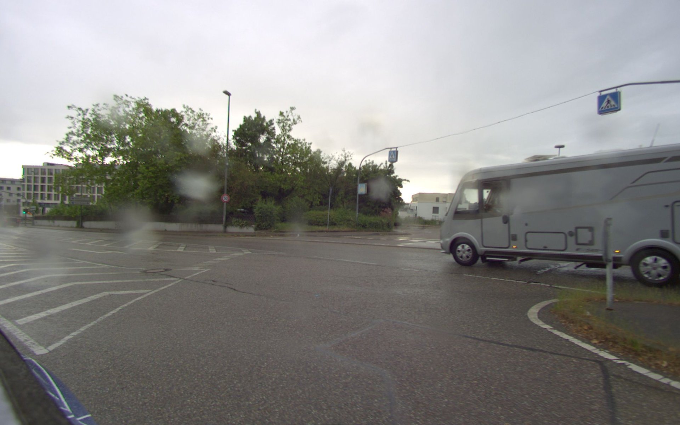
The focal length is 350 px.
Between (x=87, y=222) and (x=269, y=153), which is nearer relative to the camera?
(x=269, y=153)

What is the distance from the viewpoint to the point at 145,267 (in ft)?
33.2

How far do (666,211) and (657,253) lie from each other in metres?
0.76

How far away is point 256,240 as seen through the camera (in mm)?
20688

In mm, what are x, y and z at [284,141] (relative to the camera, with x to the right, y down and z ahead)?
(-4677, -6342, 32893)

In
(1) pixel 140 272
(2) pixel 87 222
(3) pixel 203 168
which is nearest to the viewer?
(1) pixel 140 272

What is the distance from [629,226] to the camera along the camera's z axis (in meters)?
6.85

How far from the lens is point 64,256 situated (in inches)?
543

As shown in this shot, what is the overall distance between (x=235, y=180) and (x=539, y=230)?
24.4 meters

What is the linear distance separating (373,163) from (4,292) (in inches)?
1172

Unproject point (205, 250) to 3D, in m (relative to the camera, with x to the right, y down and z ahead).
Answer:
(-5.60, 1.64, 15.28)

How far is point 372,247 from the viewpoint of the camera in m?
14.9

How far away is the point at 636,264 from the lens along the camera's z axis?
6.96 meters

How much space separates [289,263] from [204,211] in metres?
25.6

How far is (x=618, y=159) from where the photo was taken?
23.0 ft

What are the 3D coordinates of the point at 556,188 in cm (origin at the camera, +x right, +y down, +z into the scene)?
(498, -49, 792)

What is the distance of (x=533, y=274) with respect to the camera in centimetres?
805

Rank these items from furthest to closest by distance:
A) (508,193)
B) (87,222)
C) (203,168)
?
(87,222)
(203,168)
(508,193)

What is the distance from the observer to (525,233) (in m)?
8.32

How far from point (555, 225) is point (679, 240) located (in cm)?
197

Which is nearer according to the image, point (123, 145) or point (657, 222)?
point (657, 222)

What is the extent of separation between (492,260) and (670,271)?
3.30 meters

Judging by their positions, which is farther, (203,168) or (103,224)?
(103,224)
